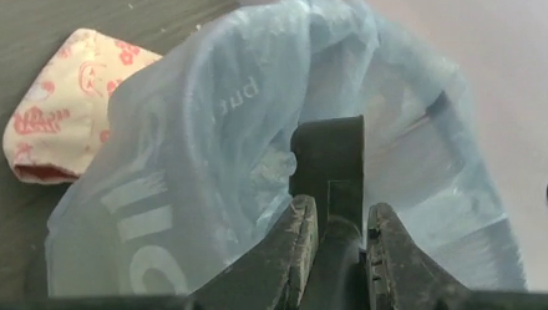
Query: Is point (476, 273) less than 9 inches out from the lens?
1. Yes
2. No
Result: 2
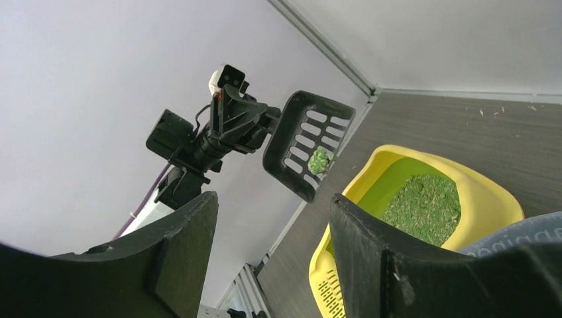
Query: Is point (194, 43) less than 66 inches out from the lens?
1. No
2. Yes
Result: 2
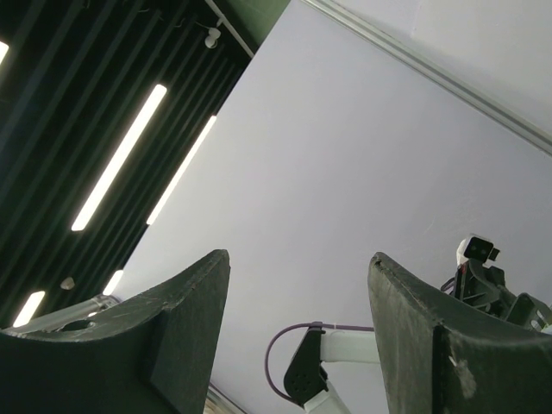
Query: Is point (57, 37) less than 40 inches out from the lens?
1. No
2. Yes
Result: 1
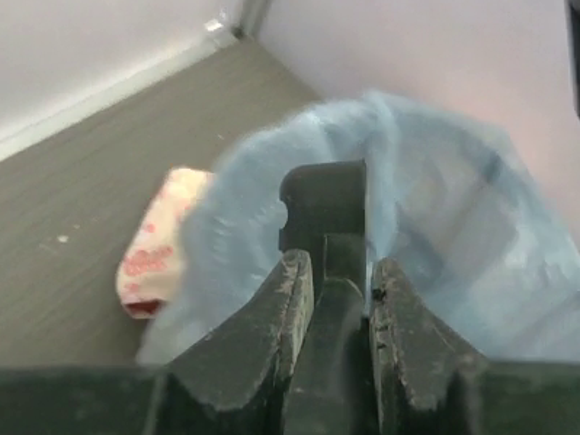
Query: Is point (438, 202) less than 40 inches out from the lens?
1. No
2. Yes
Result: 2
